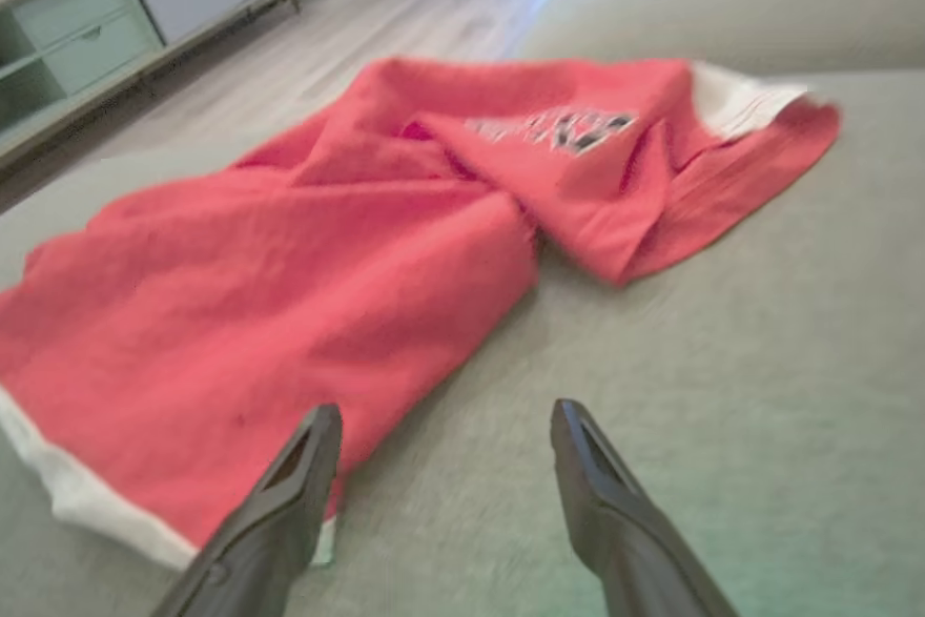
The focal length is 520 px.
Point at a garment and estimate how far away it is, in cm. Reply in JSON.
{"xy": [294, 281], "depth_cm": 18.3}
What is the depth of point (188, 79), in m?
2.187
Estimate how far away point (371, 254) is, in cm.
18.3
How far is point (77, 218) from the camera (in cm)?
37.7
